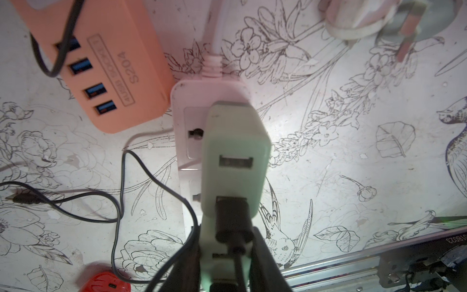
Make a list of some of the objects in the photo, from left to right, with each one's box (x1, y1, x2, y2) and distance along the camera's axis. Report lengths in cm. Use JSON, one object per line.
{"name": "orange usb hub", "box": [11, 0, 175, 133], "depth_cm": 8.6}
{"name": "white power plug", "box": [171, 75, 250, 222], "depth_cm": 9.6}

